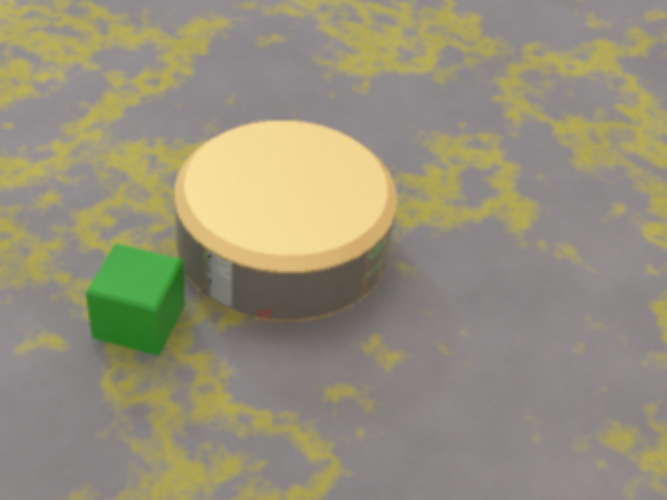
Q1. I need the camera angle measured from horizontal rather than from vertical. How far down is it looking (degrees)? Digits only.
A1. 44

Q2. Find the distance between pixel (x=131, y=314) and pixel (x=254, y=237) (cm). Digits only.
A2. 5.2

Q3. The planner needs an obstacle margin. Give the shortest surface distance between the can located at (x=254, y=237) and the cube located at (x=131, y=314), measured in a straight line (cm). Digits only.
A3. 0.7

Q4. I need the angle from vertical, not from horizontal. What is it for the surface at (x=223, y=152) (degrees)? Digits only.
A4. 90

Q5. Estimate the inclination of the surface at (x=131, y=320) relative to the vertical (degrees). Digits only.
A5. 0

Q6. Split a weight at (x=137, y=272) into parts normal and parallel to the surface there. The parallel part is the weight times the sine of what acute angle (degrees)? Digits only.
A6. 0

